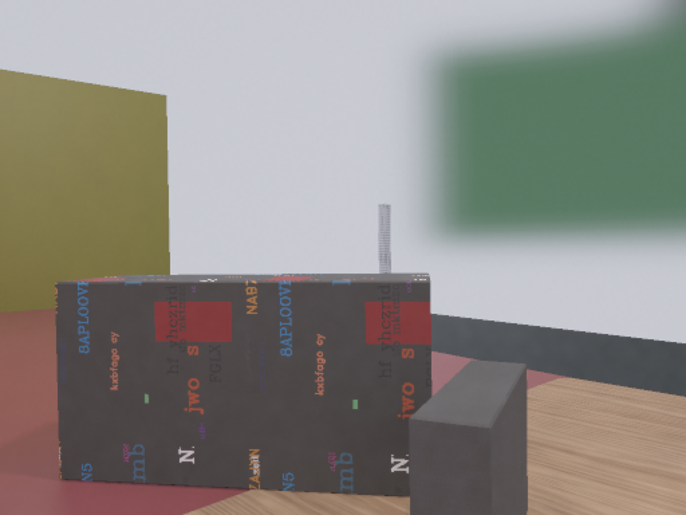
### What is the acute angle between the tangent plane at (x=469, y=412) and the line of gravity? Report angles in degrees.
90

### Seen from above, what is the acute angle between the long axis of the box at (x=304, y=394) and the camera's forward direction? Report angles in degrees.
82

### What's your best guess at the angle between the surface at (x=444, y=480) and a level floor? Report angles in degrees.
90

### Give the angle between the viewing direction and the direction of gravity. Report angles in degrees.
89

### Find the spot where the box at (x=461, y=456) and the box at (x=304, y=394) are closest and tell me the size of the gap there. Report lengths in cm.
1.8

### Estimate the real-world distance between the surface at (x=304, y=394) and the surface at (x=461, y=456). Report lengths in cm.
12.0

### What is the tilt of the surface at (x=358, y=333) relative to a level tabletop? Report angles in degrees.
90

